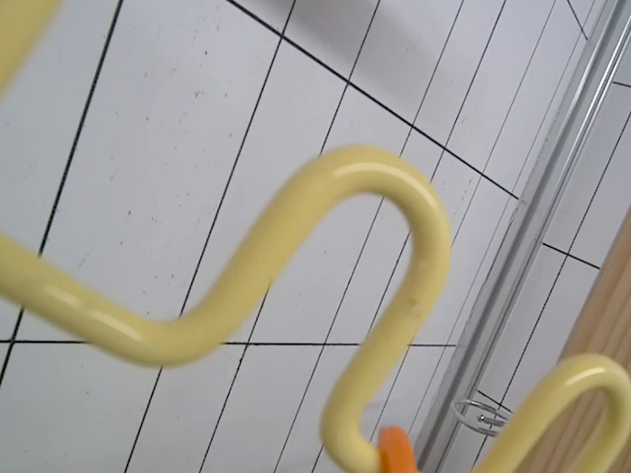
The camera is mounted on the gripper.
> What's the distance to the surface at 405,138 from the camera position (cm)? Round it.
Roughly 39 cm.
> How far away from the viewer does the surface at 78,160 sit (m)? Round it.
0.24 m.
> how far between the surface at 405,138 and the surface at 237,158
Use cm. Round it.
About 14 cm, straight-line.
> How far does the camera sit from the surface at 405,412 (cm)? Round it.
Around 55 cm.
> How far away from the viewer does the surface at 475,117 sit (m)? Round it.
Approximately 0.45 m.
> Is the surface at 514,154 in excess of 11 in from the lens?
yes
